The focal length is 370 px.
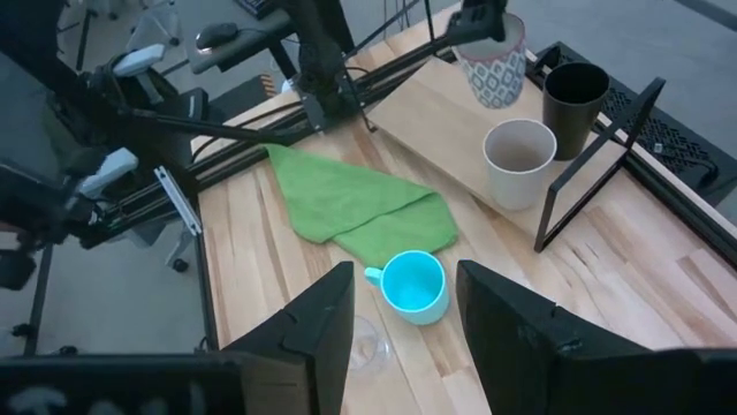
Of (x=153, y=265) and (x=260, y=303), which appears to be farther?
(x=153, y=265)

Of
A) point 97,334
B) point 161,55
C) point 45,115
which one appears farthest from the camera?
point 97,334

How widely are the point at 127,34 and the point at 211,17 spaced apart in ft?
8.985

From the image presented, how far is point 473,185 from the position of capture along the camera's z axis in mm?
598

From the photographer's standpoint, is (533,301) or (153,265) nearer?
(533,301)

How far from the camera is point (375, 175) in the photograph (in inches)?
27.87

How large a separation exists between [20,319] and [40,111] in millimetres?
1451

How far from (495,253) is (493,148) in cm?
17.2

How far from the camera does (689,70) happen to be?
1596 millimetres

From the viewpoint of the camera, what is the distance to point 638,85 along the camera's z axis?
1629 millimetres

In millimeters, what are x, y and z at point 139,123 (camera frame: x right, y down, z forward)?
(-415, -154, 670)

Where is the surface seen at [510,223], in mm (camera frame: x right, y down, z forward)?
(225, 22, 595)

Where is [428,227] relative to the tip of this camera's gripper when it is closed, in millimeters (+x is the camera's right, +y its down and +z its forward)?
(88, 13, 516)

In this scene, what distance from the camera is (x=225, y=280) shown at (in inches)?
27.34

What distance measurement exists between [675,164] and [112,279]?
95.43 inches

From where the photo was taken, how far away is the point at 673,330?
46.5 cm

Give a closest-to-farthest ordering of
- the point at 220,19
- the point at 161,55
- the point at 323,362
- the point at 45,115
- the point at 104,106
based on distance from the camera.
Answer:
1. the point at 323,362
2. the point at 104,106
3. the point at 220,19
4. the point at 45,115
5. the point at 161,55

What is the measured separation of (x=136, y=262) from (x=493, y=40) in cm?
215.5

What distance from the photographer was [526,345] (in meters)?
0.067

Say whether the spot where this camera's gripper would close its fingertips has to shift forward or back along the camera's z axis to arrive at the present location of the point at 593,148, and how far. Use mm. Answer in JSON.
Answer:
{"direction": "forward", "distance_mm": 315}

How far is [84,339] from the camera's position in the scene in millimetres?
1840

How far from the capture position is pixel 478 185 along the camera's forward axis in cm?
59.6

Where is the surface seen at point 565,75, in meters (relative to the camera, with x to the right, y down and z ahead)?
(0.266, -0.181, 0.503)

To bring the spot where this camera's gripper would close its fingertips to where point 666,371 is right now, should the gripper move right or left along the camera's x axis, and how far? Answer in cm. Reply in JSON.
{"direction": "right", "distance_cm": 2.1}

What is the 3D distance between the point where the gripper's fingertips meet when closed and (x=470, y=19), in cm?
40.0

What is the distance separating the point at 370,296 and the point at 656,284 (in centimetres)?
40.0

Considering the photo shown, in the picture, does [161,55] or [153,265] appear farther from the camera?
[153,265]
